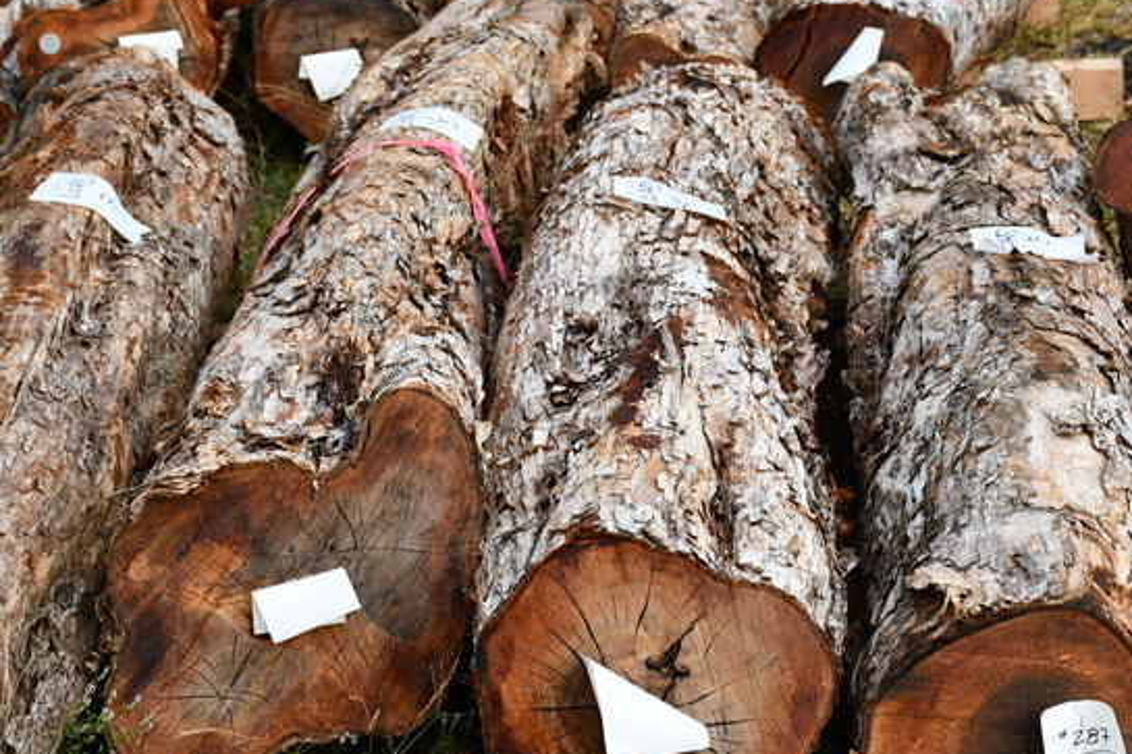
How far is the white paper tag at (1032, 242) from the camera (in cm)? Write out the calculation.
Endpoints: (969, 239), (1096, 252)
Actual size ≈ 31.1 cm
Apparent size = √((1096 − 969)² + (252 − 239)²) = 128 px
Focal length ≈ 1400 px
Distance = focal length × actual size ÷ apparent size = 1400 × 31.1 ÷ 128 = 340.2 cm
